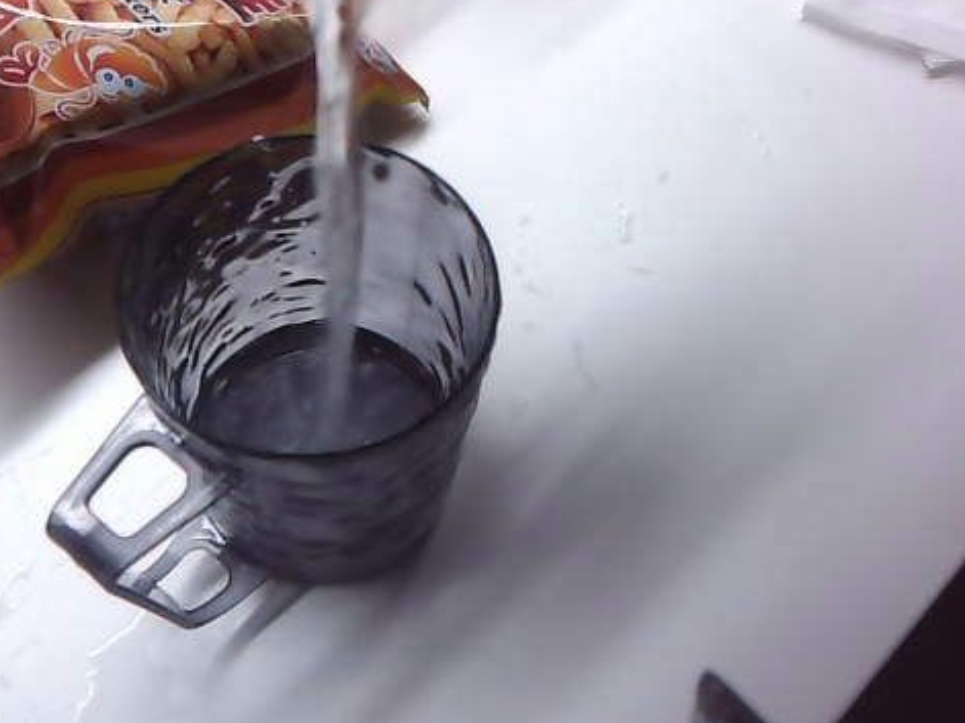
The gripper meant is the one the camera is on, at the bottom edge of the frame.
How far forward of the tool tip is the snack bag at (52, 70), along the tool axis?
About 18.6 centimetres.
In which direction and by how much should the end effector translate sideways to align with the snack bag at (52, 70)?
Looks like 8.9 centimetres to the left.
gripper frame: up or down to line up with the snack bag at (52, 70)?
It's up in the gripper's frame.
